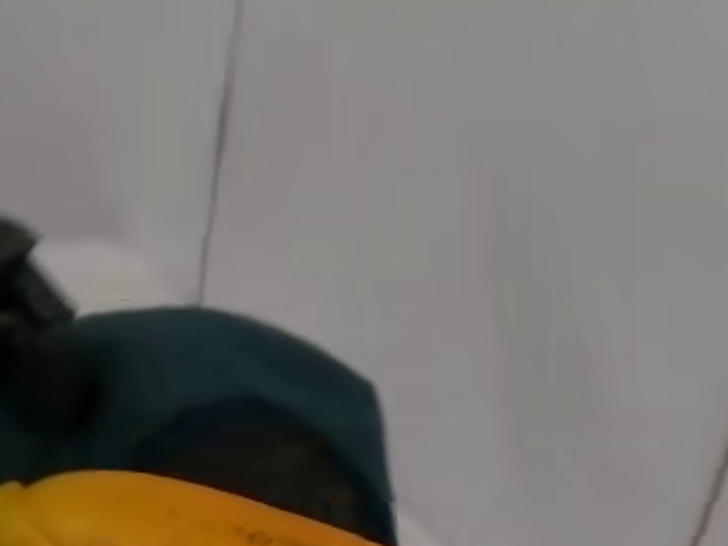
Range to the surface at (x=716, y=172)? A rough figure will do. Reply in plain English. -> About 0.44 meters.
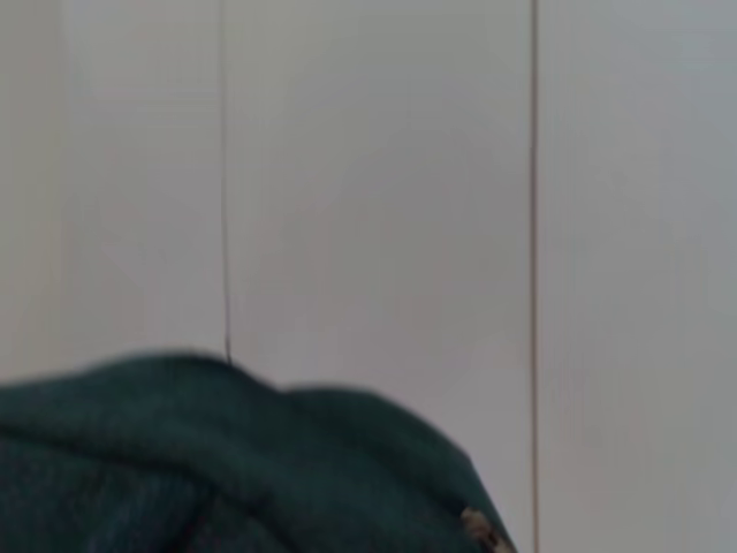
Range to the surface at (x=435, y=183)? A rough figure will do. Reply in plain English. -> About 0.53 meters.
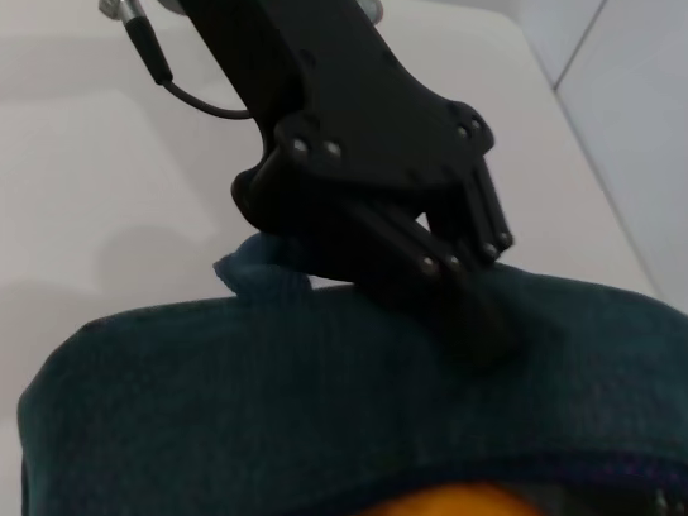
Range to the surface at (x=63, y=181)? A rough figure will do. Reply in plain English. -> About 0.49 meters.
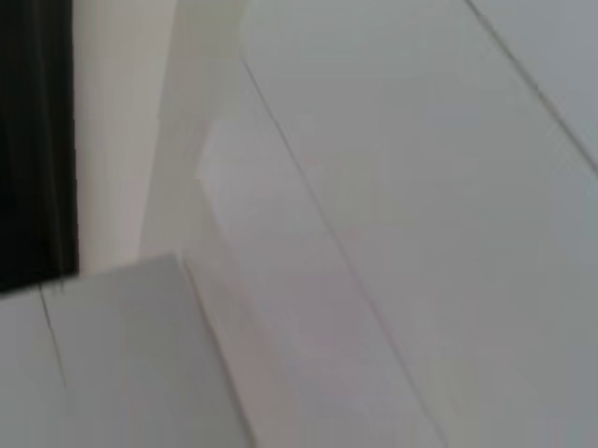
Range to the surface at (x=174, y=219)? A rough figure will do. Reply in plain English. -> About 1.59 meters.
